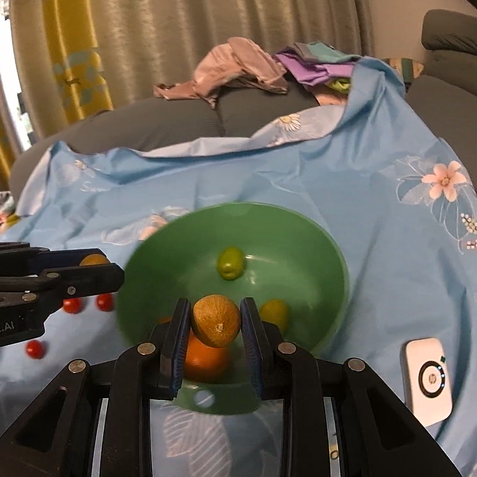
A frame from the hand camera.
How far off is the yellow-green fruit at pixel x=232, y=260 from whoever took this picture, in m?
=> Approximately 0.275 m.
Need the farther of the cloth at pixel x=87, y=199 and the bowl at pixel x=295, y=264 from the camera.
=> My answer is the cloth.
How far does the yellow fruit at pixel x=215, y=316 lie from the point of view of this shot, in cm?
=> 10.8 cm, roughly.
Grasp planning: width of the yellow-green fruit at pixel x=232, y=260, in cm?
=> 3.3 cm or so.
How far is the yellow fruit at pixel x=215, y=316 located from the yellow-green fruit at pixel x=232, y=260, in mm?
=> 169 mm or so.
